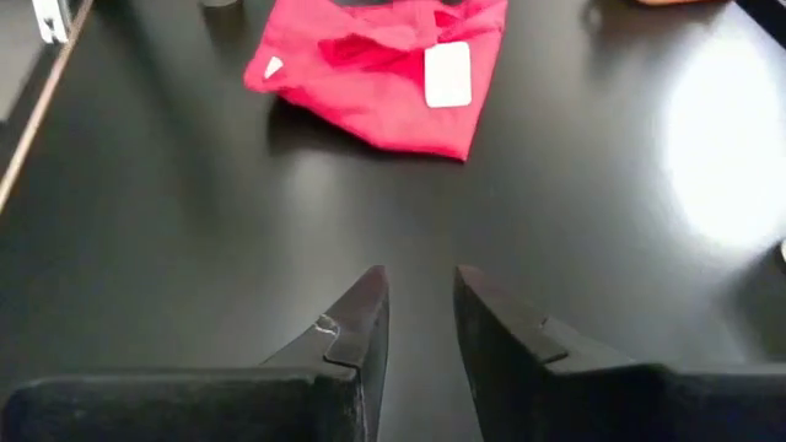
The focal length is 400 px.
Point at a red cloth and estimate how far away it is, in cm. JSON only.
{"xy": [348, 48], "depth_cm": 30.6}
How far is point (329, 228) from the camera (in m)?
0.274
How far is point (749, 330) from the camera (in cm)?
24.8
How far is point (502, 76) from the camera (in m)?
0.368
